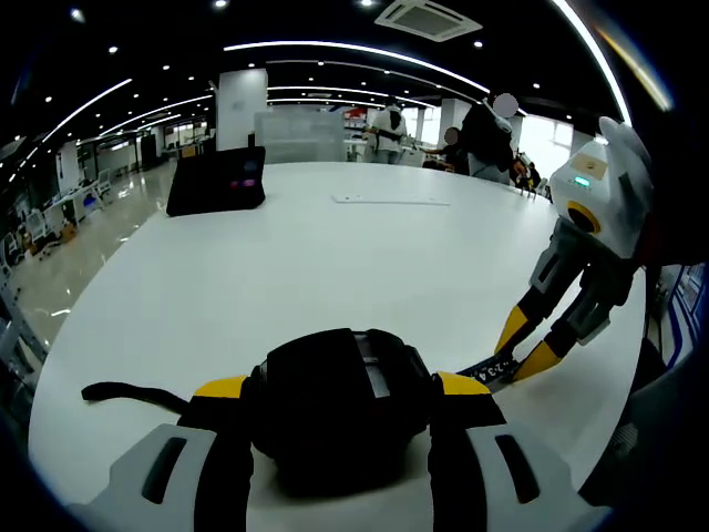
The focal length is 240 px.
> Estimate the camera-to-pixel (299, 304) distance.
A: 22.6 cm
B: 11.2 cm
A
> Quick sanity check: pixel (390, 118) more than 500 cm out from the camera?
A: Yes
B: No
B
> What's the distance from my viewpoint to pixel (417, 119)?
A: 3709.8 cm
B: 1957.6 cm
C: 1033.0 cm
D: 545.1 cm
D
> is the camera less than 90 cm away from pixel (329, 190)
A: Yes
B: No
A
